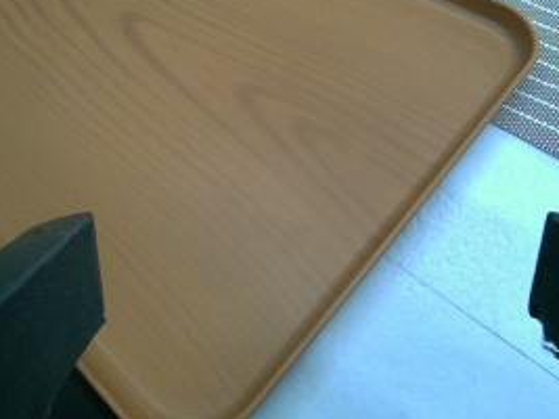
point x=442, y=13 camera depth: 253 mm
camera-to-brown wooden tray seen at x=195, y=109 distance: 237 mm
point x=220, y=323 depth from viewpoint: 183 mm
